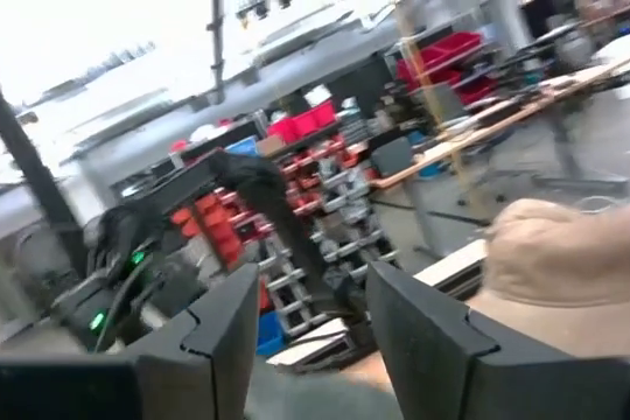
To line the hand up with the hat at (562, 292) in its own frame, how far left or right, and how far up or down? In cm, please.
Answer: right by 19.6cm, then down by 9.2cm
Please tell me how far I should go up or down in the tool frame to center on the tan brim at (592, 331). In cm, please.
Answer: down by 11.2cm
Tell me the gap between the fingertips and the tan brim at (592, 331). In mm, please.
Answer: about 264mm
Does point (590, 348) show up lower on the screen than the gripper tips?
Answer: yes
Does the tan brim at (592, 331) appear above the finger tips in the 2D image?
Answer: no
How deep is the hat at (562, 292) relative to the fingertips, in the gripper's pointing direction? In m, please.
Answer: about 0.136m
